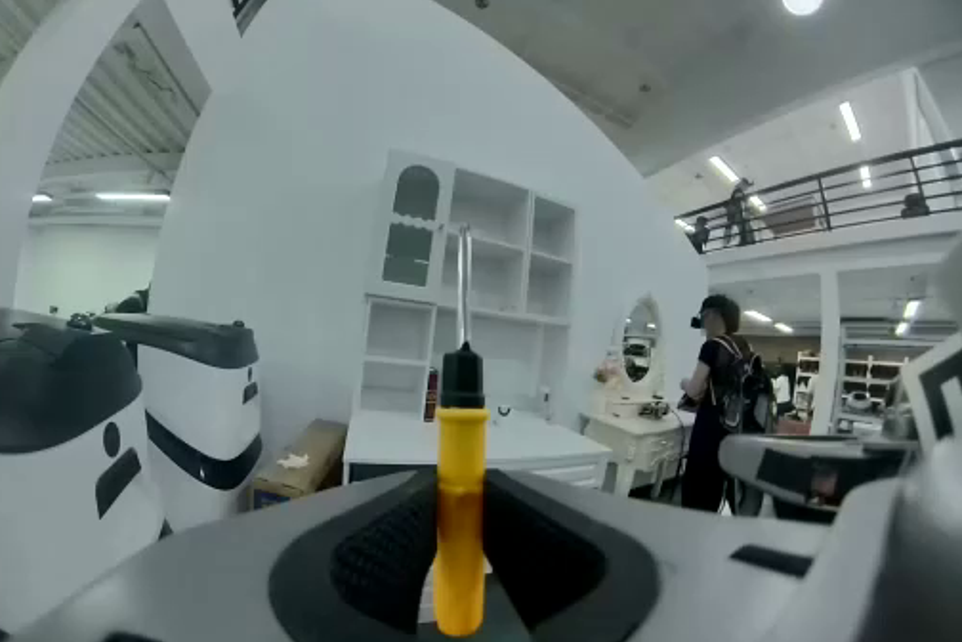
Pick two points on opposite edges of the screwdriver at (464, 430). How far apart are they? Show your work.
Physical size ~ 1.7 cm
Edges: (439, 430), (485, 431)
Size in the image = sqrt((485 - 439)**2 + (431 - 430)**2) = 46 px
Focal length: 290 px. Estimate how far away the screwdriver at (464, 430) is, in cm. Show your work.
Distance from the camera = focal length * physical size / size in the image = 290 * 1.7 / 46 = 10.7 cm
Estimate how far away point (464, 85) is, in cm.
154.0
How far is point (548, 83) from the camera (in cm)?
174.5
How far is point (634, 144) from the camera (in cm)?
471.8
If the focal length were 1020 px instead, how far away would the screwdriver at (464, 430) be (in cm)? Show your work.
Distance from the camera = focal length * physical size / size in the image = 1020 * 1.7 / 46 = 37.7 cm
